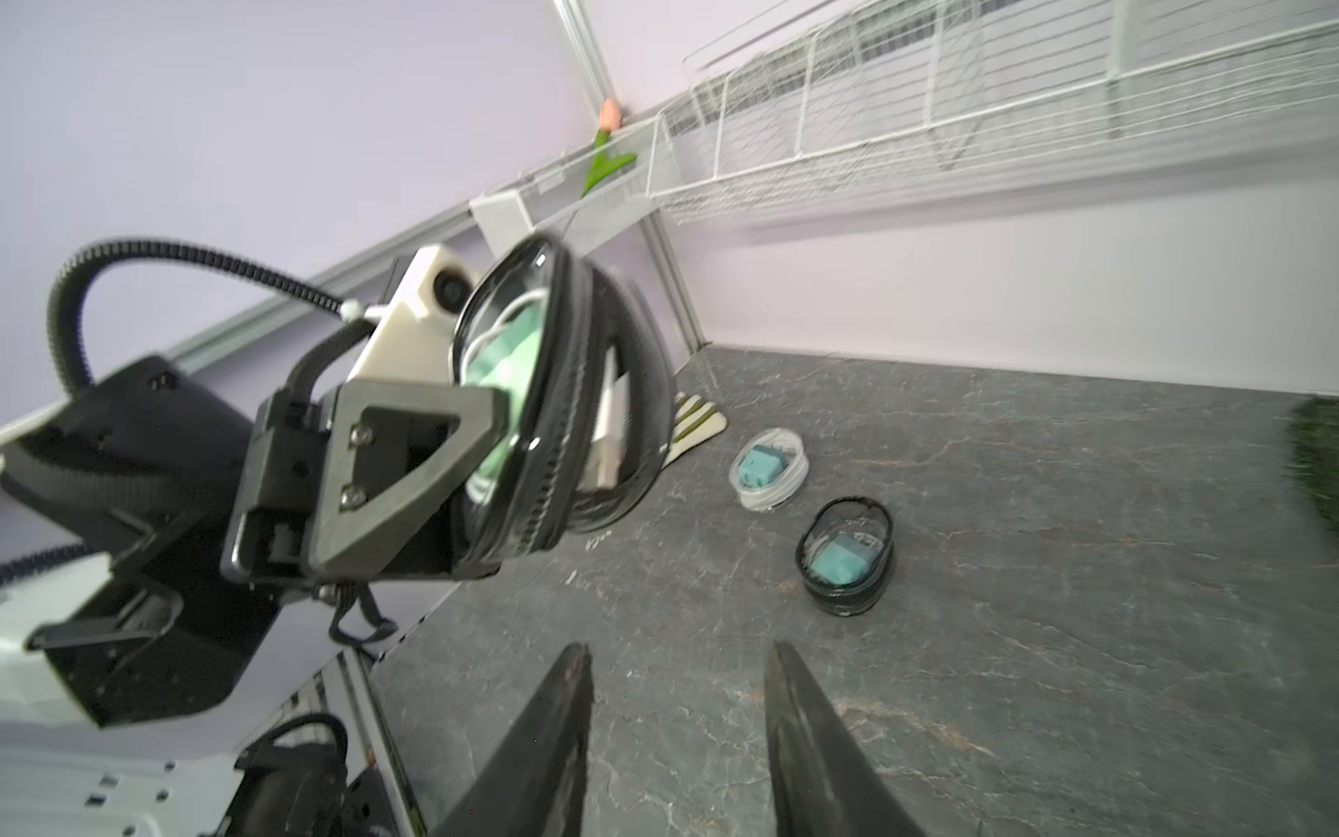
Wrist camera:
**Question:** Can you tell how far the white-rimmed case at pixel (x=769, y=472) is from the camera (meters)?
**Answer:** 0.544 m

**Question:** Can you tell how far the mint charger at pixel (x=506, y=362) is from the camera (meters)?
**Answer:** 0.150 m

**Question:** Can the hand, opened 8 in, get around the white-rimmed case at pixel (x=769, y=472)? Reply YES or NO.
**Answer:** YES

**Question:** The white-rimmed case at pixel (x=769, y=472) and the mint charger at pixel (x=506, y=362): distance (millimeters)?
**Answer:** 435 mm

